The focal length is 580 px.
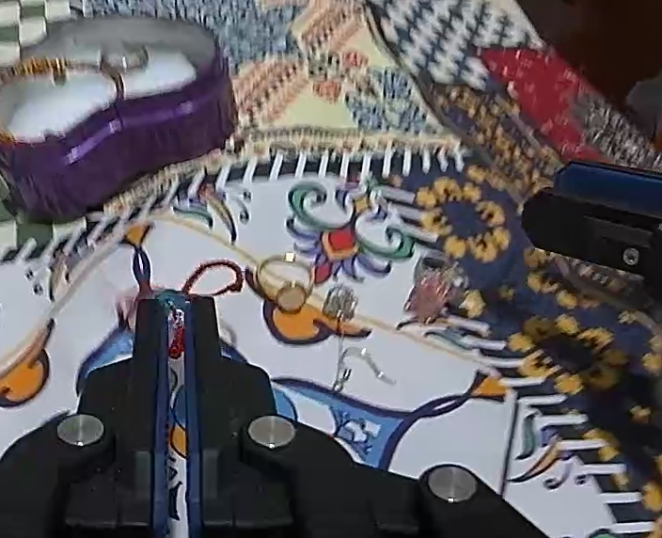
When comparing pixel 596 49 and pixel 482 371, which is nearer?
pixel 482 371

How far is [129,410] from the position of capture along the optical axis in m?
0.085

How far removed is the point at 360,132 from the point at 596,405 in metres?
0.148

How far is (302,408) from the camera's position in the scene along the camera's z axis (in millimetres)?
155

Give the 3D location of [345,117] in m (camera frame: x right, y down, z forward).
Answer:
(0.007, -0.065, 0.246)

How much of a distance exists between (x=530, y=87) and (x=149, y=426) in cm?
36.1

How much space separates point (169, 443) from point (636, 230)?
0.419 ft

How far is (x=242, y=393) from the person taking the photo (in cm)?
9.5

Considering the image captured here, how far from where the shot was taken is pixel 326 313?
7.13 inches

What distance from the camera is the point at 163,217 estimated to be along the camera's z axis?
0.191m

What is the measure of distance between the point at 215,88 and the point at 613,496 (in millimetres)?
191

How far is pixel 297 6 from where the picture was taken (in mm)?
305

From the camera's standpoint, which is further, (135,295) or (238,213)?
(238,213)

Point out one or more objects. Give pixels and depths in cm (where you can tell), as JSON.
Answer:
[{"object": "gold bangle", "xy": [39, 68]}, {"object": "purple tin", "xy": [113, 121], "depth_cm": 19.0}, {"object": "wire hook", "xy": [357, 366]}, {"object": "red bracelet", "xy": [176, 324]}]

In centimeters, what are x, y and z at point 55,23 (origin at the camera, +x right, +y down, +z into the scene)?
(-14.3, -13.0, 26.2)

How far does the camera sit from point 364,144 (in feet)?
0.785

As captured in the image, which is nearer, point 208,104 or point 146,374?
point 146,374

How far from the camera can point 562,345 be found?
7.37 inches
